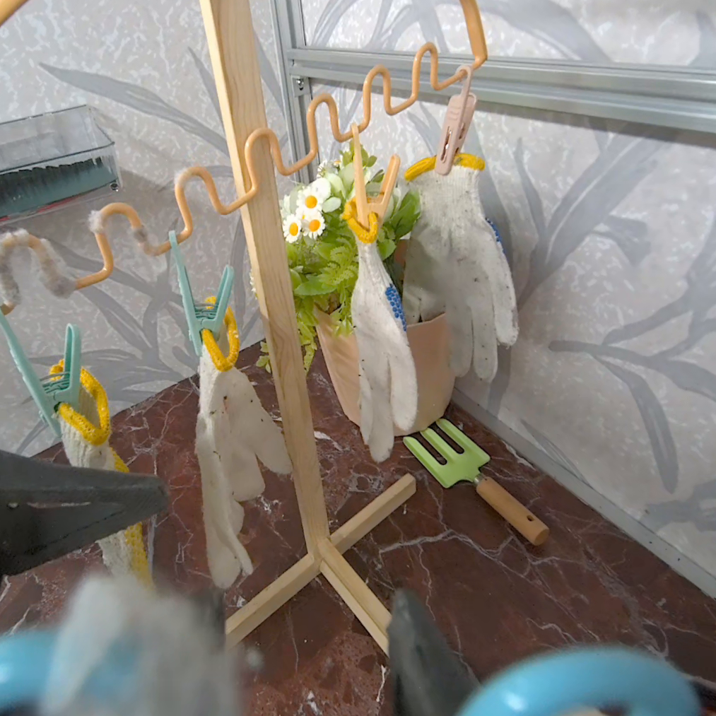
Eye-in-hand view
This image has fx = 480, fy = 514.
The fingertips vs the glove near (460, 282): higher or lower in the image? Lower.
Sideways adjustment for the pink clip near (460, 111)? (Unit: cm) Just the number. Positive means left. -12.1
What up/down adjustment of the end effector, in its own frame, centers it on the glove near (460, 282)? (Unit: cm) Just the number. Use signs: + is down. 7.2
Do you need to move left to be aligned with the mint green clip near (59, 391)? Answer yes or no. Yes.
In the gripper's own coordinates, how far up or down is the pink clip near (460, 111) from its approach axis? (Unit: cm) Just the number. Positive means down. -6.8
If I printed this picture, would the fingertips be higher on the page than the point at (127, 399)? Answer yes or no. No.
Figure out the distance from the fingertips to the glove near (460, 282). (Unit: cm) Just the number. 40.3
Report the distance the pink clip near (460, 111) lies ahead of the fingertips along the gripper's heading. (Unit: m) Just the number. 0.344
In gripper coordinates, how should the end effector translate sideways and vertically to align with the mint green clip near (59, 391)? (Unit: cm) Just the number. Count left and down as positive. (12.8, 4.7)
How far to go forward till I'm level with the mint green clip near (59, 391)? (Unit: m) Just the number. 0.148
